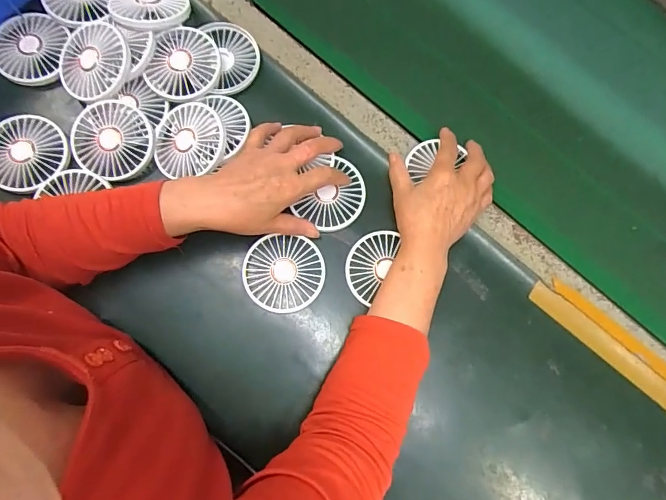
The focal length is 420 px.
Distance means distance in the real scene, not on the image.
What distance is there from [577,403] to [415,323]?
21.8 centimetres

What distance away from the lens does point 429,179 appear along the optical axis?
0.444 meters

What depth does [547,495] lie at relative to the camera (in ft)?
1.447

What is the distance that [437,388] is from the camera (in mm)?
462

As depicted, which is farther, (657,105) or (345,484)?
(657,105)

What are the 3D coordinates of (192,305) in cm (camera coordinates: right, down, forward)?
(-15.6, 6.2, 46.2)

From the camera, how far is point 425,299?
412 millimetres

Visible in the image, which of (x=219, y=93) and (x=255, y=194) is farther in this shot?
(x=219, y=93)

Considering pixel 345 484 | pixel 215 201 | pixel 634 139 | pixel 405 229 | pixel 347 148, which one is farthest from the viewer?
pixel 634 139

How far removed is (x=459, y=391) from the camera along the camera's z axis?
460mm

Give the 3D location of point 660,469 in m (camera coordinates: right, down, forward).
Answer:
(0.355, 0.238, 0.452)

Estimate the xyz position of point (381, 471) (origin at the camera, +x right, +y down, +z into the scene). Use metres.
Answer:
(0.042, 0.193, 0.364)

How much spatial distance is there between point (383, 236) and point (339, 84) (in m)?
0.198

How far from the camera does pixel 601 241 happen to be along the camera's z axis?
0.509m

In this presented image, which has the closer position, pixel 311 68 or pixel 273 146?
pixel 273 146

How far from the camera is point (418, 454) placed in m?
0.455

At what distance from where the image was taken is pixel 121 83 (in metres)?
0.458

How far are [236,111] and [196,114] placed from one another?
4.6 cm

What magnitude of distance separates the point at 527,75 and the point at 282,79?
0.990 ft

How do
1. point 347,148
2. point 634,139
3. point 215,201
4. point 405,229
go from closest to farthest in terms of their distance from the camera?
point 215,201 → point 405,229 → point 347,148 → point 634,139

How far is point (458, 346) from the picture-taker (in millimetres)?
465

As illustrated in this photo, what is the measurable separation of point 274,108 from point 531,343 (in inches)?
15.71

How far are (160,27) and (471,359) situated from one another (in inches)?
20.08
